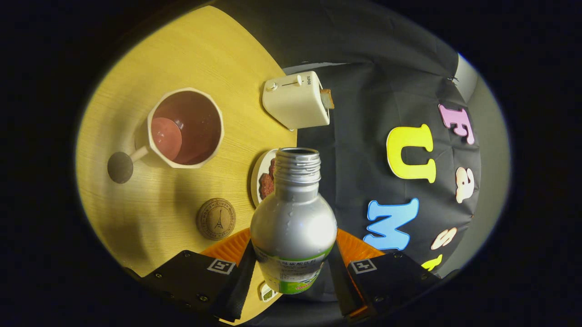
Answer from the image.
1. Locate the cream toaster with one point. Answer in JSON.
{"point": [295, 99]}
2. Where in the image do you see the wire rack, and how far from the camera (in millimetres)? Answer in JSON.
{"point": null, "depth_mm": null}
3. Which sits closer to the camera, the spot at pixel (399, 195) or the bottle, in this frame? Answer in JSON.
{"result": "bottle"}
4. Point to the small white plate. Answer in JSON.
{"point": [259, 175]}
